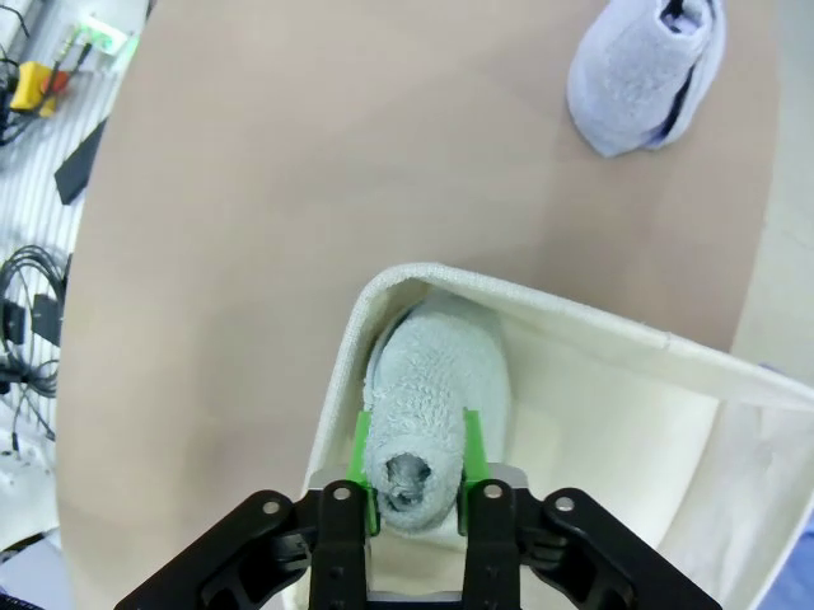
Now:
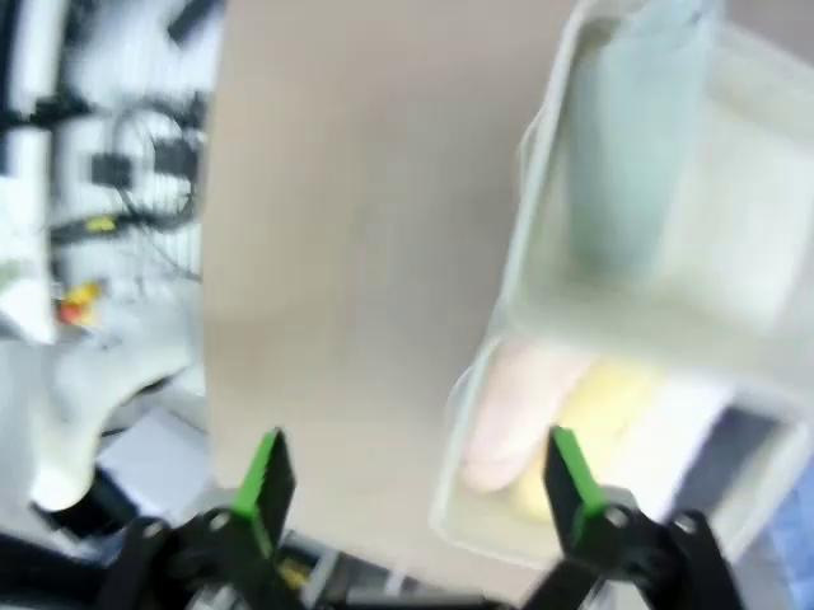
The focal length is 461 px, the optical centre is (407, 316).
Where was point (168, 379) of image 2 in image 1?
[43, 534]
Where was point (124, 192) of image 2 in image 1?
[5, 340]
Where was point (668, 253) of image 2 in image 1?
hidden
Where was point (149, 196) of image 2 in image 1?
[27, 351]
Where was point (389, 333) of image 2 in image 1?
hidden
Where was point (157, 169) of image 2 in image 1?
[34, 326]
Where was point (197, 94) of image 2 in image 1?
[70, 256]
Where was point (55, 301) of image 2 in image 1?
out of view
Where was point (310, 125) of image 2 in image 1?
[143, 343]
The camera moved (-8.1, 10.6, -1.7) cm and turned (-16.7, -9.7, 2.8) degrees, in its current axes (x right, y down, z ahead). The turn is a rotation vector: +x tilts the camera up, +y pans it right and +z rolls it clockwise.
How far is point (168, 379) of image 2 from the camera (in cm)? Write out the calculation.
Match in image 1: (43, 534)
Lens distortion: too large to triangulate
Depth by eye ≈ 79.6 cm
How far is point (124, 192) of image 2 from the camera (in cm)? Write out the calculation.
Match in image 1: (5, 340)
Lens distortion: too large to triangulate
Depth by eye ≈ 67.0 cm
